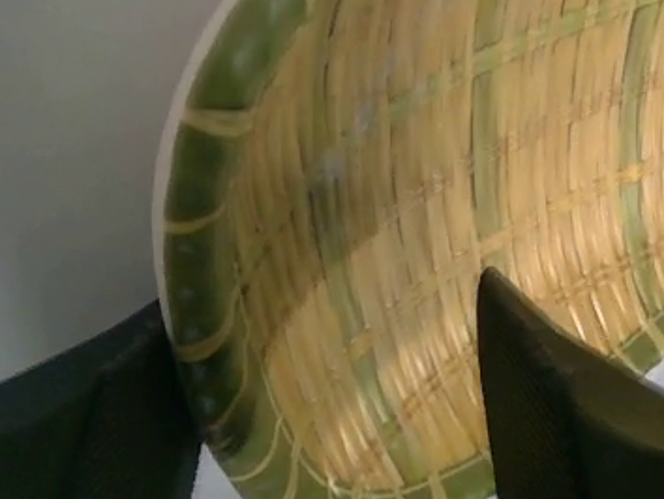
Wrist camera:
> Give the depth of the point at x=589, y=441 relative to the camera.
2.8 inches
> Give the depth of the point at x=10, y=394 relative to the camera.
3.4 inches
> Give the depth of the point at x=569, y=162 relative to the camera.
7.4 inches
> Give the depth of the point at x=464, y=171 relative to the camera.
6.5 inches
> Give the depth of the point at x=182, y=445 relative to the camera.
5.0 inches
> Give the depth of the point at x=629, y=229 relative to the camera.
8.2 inches
